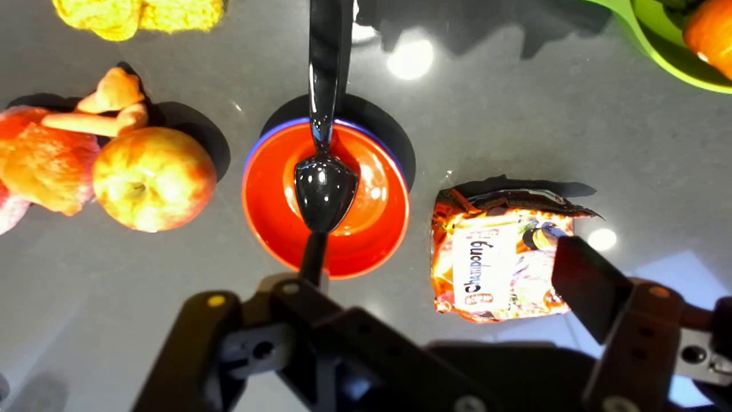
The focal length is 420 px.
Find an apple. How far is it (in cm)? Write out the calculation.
Location: (155, 177)
Opposite edges: (113, 218), (193, 138)
Size in the image = sqrt((193 - 113)^2 + (218 - 138)^2) = 113 px
Actual size ≈ 8.8 cm
Depth = focal length * actual size / size in the image = 420 * 8.8 / 113 = 32.7 cm
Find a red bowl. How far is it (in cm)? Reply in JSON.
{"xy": [366, 252], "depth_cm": 36.9}
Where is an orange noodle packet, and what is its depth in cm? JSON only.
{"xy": [486, 274], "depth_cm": 39.8}
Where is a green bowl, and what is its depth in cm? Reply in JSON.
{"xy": [646, 40], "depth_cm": 22.7}
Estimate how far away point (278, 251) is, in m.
0.369
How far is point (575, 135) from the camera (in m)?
0.352
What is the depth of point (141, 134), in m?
0.321
